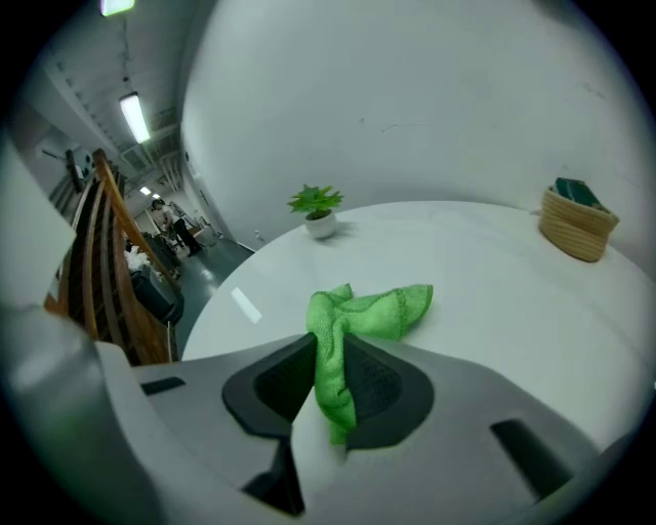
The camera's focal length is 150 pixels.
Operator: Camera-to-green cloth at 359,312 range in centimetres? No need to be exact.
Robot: ~10 cm
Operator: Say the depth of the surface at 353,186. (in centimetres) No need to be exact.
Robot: ~49 cm
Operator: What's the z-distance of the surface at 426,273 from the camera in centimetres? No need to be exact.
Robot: ~17 cm
